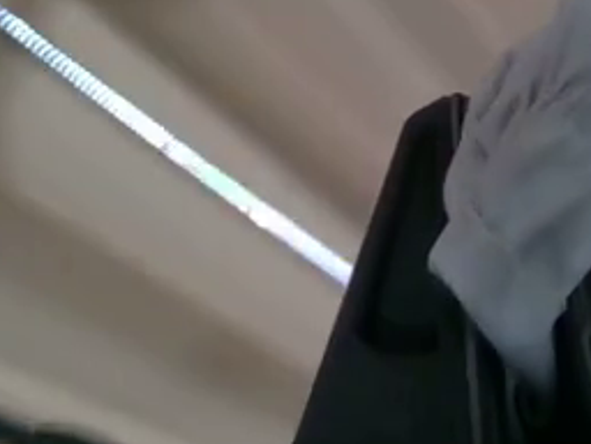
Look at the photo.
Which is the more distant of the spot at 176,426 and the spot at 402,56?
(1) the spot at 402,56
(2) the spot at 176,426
2
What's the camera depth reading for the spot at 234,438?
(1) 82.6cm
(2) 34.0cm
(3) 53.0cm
1
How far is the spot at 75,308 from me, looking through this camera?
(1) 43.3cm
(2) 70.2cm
2
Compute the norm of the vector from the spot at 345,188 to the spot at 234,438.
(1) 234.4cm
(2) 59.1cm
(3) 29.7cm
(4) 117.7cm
3
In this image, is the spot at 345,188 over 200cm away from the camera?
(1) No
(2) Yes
1
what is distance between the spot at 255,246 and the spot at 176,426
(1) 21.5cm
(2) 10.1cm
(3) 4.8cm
1
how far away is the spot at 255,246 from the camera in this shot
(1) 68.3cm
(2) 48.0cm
1
